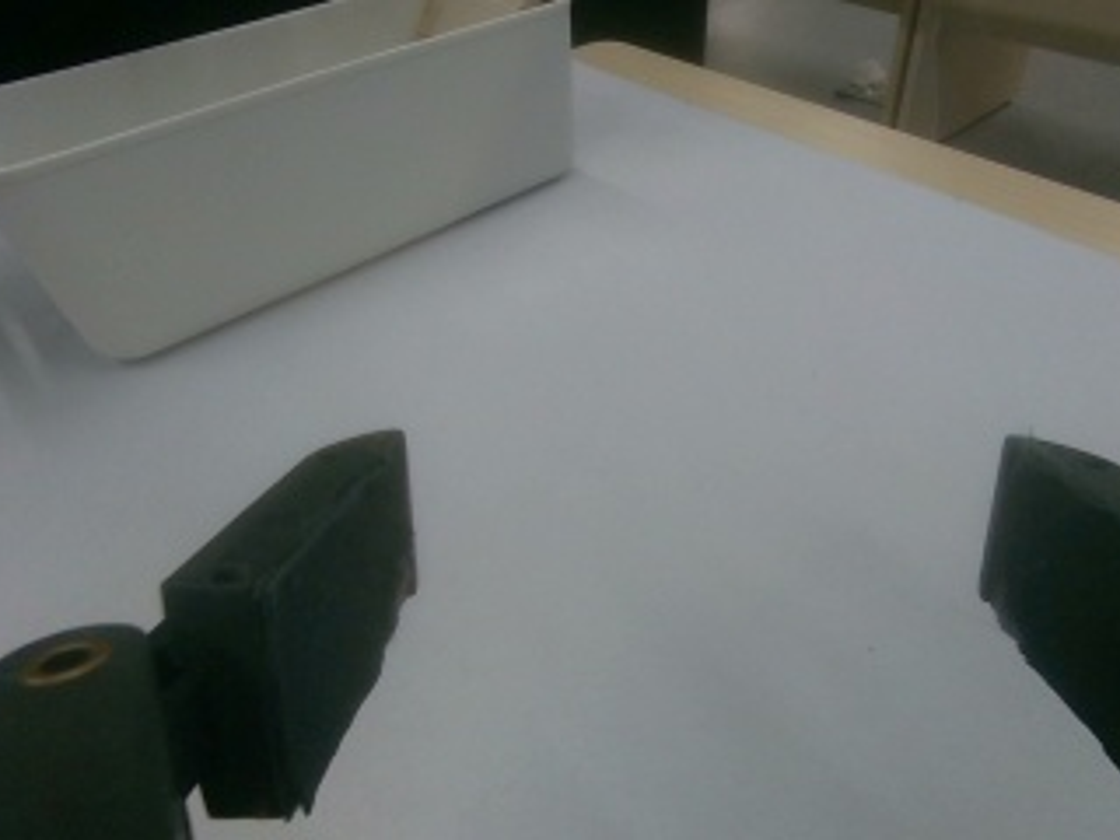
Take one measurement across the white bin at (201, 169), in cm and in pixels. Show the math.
True size ≈ 25.8 cm
Edges: (6, 237), (569, 94)
Size in pixels = √((569 - 6)² + (237 - 94)²) = 581 px
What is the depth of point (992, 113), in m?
2.124
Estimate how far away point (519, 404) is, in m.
0.301
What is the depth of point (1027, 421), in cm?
28.1
